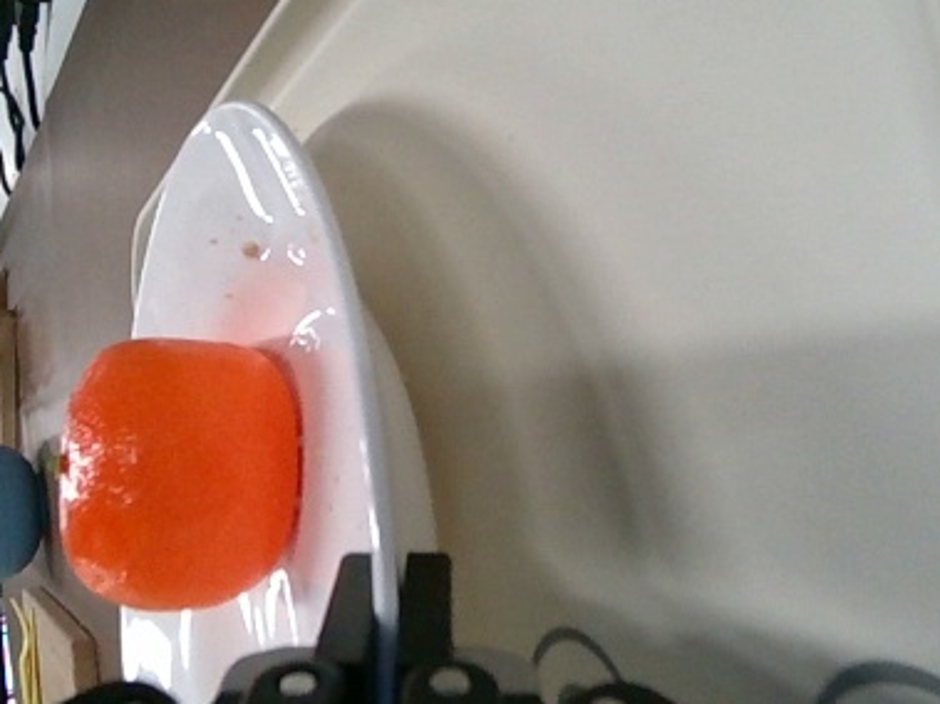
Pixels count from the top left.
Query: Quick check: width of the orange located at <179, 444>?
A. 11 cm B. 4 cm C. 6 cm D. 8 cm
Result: C
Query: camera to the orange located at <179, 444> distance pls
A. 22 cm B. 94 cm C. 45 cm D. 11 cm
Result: A
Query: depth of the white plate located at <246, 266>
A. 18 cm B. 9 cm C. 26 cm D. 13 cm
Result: C
